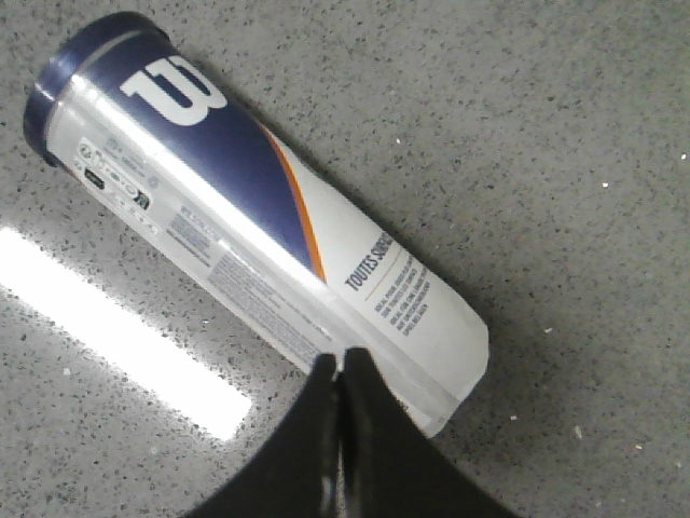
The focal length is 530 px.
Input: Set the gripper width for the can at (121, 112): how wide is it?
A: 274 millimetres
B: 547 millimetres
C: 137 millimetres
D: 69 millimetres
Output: D
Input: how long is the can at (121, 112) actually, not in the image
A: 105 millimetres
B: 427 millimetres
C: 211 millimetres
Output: C
